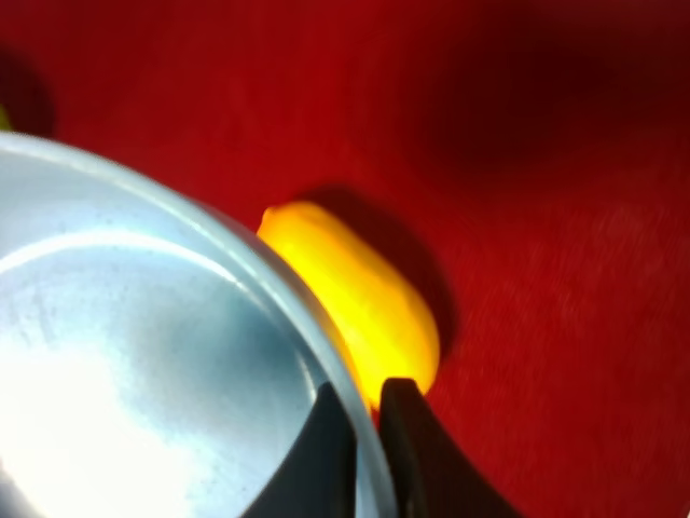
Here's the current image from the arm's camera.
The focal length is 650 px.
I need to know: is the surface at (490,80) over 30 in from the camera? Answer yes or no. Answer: No.
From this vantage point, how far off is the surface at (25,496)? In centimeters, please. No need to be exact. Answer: 14 cm.
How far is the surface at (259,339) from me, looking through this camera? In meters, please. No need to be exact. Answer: 0.14 m.
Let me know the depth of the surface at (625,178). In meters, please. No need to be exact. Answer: 0.35 m.
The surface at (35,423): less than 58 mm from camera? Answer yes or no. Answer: No.
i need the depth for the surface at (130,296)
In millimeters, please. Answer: 135 mm.
